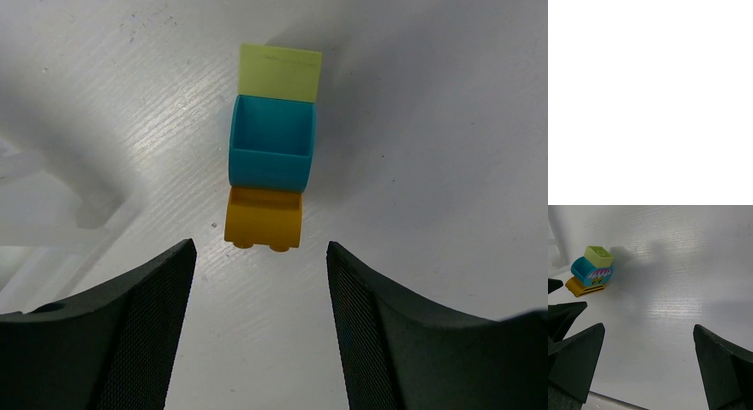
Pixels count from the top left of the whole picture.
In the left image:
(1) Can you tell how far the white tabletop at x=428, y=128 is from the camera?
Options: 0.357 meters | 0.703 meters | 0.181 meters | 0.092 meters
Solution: 0.181 meters
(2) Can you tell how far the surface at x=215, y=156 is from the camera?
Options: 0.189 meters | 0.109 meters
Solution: 0.189 meters
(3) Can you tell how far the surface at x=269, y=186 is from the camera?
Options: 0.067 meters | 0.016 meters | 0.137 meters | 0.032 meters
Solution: 0.137 meters
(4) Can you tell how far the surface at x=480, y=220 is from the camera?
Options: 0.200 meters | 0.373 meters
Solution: 0.200 meters
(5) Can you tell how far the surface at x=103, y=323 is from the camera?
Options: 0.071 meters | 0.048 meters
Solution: 0.071 meters
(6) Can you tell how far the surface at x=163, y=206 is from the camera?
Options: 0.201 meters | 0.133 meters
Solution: 0.201 meters
